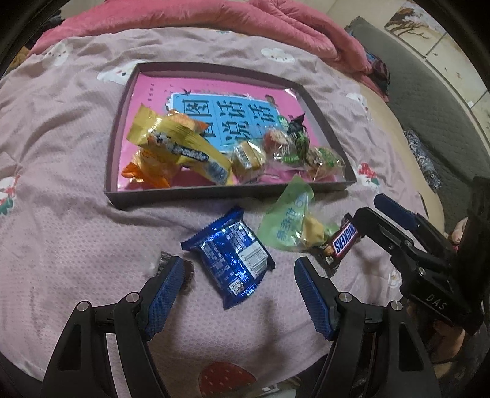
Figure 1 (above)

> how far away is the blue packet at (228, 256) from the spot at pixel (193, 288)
0.04 meters
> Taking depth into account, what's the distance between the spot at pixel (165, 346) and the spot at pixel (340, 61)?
1.24 meters
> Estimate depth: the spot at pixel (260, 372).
0.13 meters
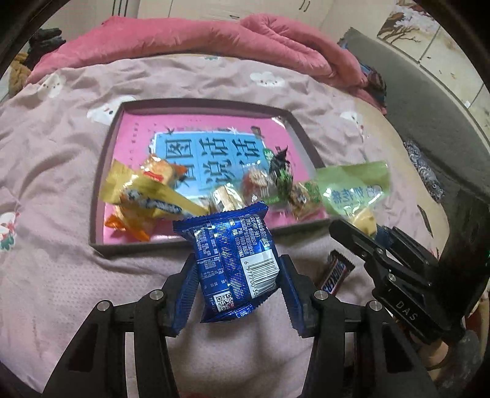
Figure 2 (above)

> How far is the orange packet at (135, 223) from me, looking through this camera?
0.16 meters
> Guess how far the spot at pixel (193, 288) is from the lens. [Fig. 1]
0.15 meters
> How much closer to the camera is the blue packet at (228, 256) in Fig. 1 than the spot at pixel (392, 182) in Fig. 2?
0.22 meters
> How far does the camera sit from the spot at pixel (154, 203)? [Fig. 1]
0.15 meters
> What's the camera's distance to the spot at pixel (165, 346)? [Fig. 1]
0.12 meters
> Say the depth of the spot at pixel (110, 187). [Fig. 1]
0.13 meters
